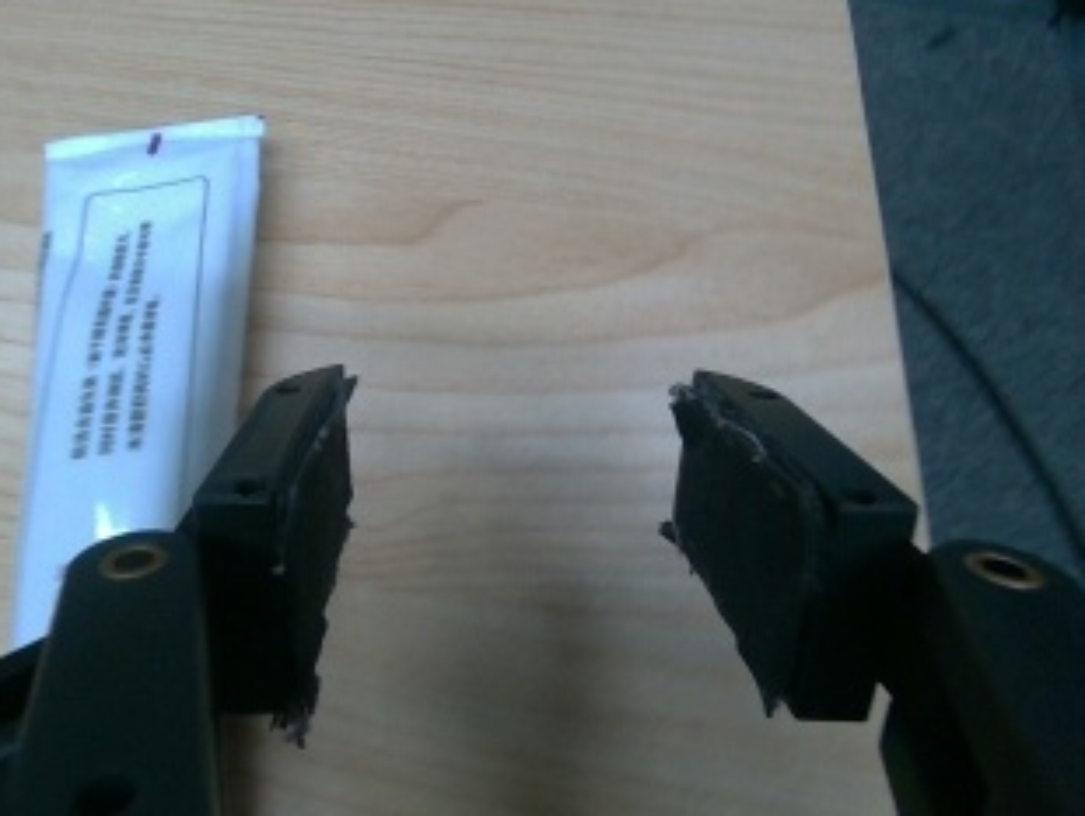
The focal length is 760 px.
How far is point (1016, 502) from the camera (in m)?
0.75
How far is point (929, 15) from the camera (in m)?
1.04
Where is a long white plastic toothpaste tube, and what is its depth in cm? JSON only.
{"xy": [148, 190], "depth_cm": 14.9}
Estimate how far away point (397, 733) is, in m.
0.12
